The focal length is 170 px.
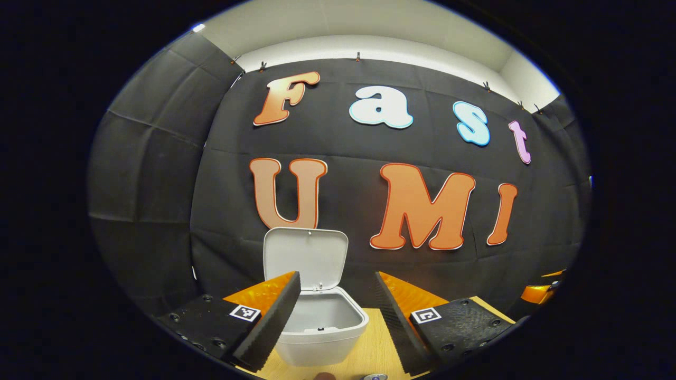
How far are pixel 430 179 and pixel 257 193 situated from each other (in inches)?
26.81

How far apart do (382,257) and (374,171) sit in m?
0.361

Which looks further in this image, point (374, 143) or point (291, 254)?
point (374, 143)

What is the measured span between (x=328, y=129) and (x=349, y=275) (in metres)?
0.666

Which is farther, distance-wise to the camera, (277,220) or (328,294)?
(277,220)

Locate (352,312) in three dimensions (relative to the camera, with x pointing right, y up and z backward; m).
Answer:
(0.039, -0.352, -0.332)

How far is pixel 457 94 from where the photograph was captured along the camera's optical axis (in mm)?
512

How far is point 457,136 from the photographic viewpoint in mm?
518

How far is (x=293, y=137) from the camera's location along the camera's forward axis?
2.081 feet

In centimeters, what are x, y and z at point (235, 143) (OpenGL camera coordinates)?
(-48.9, 27.1, -67.6)

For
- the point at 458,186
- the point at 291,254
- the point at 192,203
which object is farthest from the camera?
the point at 192,203

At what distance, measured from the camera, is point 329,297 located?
0.428 meters

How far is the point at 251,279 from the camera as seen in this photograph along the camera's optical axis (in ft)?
2.218

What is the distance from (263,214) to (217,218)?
0.805 feet

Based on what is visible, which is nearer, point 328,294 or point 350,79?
point 328,294

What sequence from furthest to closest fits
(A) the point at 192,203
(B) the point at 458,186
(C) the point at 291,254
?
1. (A) the point at 192,203
2. (B) the point at 458,186
3. (C) the point at 291,254

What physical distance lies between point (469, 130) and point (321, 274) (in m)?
0.819

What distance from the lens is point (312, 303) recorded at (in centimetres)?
41.9

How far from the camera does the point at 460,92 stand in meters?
0.508

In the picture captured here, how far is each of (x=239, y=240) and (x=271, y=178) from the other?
0.372 meters

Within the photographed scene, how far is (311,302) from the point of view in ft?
1.370

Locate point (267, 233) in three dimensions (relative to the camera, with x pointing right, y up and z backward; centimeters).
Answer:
(-16.7, -11.0, -36.8)

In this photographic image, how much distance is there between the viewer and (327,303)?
1.417ft
